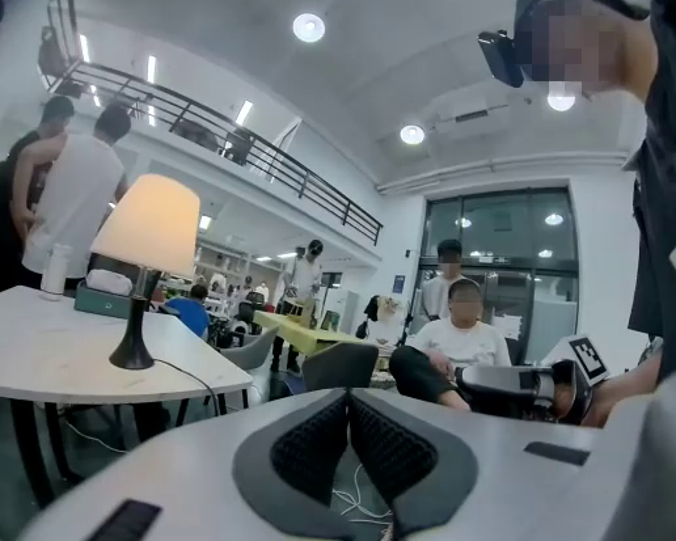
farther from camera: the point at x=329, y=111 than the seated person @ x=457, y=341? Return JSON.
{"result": true}
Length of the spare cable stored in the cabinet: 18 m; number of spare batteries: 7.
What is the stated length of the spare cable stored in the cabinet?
The stated length of the spare cable is 18 m.
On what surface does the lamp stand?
The lamp stands on a white tabletop.
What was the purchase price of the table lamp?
The photo cannot show that.
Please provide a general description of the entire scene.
The photo shows a busy, high-ceilinged indoor space with a railed upper level, in which several people are standing or sitting. A lit table lamp stands on a white table to the left, and a person in a white shirt sits near large dark windows to the right. The dark jaws of a gripper are visible in the foreground.
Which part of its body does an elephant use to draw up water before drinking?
Its trunk.
